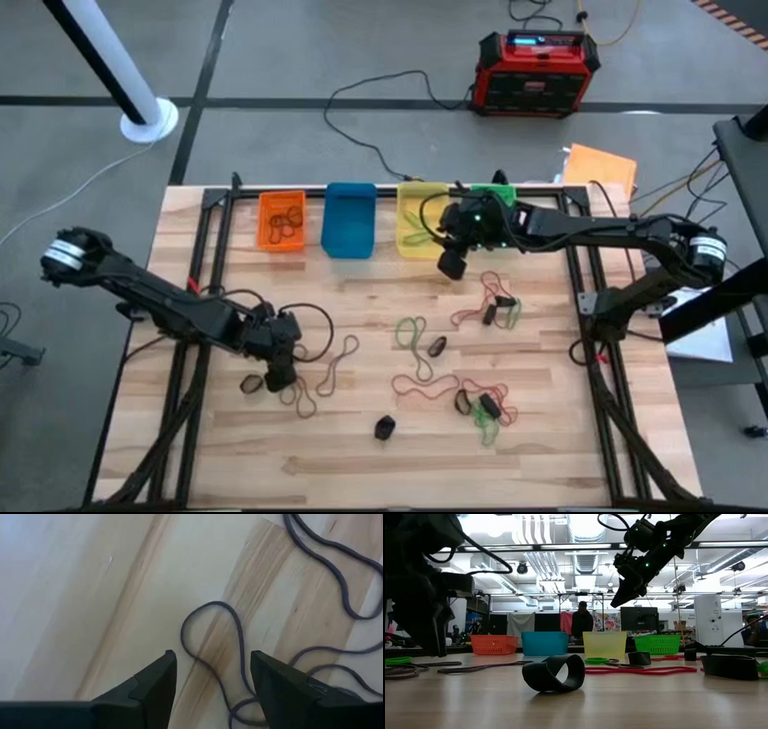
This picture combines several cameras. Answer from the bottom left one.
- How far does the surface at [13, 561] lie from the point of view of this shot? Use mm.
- 115 mm
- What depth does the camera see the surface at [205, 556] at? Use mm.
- 122 mm
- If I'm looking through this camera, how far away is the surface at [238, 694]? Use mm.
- 122 mm
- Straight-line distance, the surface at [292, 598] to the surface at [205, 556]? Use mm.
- 60 mm
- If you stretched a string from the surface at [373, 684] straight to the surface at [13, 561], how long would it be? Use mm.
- 231 mm
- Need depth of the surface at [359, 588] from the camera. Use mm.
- 128 mm
